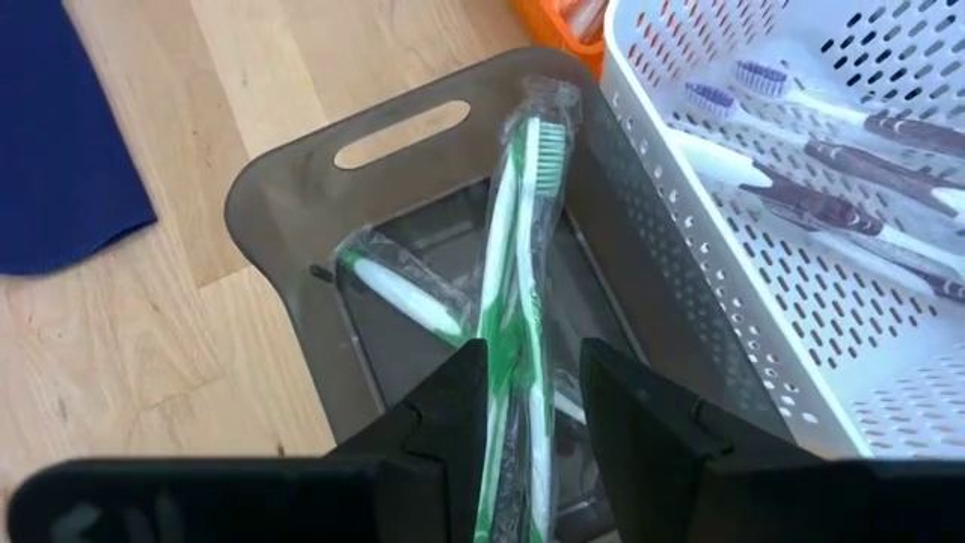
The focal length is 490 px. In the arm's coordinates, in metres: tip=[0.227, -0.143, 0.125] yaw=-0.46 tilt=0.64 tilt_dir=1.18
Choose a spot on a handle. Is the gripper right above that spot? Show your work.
Handle: pixel (513, 376)
Going straight down, the gripper lands at: (521, 383)
Gap right in the picture: about -0.004 m
Gap up in the picture: about 0.004 m
Picture right, in the arm's axes = (cos(yaw), sin(yaw)) = (cos(-0.46), sin(-0.46)) = (0.896, -0.444)
Picture up, in the arm's axes = (-sin(yaw), cos(yaw)) = (0.444, 0.896)
Move = gap right * picture right + gap up * picture up = -0.004 * (0.896, -0.444) + 0.004 * (0.444, 0.896) = (-0.002, 0.005) m
Target = tip + move = (0.227, -0.143) + (-0.002, 0.005) = (0.225, -0.138) m
Length of the move = sqrt((-0.002)^2 + 0.005^2) = 0.005 m
Lined up (within 0.02 m)? 0.005 < 0.02, so yes
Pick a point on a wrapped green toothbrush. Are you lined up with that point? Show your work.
Wrapped green toothbrush: pixel (519, 258)
Going straight down, the gripper lands at: (521, 383)
Gap right in the picture: about -0.001 m
Gap up in the picture: about 0.049 m
Picture right, in the arm's axes = (cos(yaw), sin(yaw)) = (cos(-0.46), sin(-0.46)) = (0.896, -0.444)
Picture up, in the arm's axes = (-sin(yaw), cos(yaw)) = (0.444, 0.896)
Move = gap right * picture right + gap up * picture up = -0.001 * (0.896, -0.444) + 0.049 * (0.444, 0.896) = (0.021, 0.044) m
Target = tip + move = (0.227, -0.143) + (0.021, 0.044) = (0.248, -0.099) m
Length of the move = sqrt(0.021^2 + 0.044^2) = 0.049 m
Lined up (within 0.02 m)? 0.049 >= 0.02, so no
